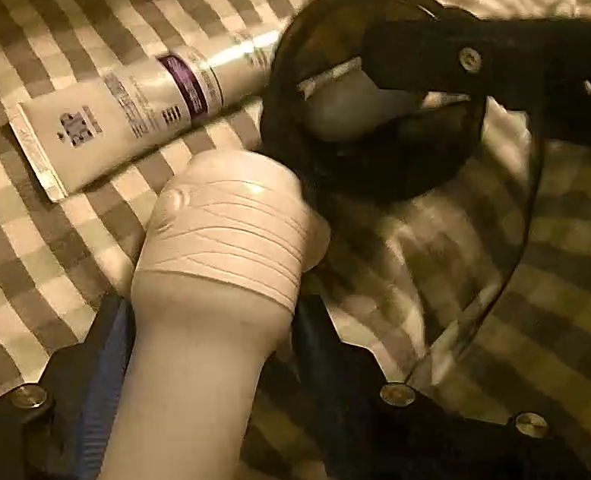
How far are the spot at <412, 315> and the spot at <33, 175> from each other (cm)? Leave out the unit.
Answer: 12.2
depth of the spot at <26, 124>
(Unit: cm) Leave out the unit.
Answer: 11.5
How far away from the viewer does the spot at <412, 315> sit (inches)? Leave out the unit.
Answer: 5.7
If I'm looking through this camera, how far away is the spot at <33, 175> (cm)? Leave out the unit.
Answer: 11.6
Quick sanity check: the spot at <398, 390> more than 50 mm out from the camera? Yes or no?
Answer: Yes.
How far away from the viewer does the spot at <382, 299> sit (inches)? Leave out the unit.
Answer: 5.7
